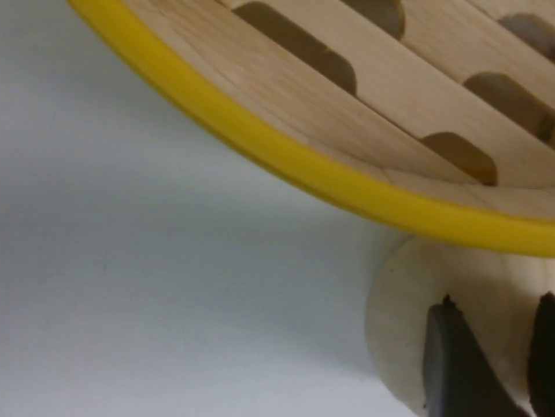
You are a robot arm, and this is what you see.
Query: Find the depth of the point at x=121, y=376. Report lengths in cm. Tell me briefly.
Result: 16.7 centimetres.
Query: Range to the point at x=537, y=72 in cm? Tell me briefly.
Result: About 11.1 centimetres from the camera.
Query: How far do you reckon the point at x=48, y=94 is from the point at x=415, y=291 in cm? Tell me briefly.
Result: My estimate is 11.3 centimetres.
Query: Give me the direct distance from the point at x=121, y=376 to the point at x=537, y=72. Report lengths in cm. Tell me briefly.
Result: 14.4 centimetres or so.
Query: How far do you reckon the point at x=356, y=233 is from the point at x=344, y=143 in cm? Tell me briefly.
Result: Looks like 3.9 centimetres.
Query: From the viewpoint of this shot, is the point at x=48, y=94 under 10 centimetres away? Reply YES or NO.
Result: NO.
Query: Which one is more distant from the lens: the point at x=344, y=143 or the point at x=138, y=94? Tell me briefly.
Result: The point at x=138, y=94 is deeper.
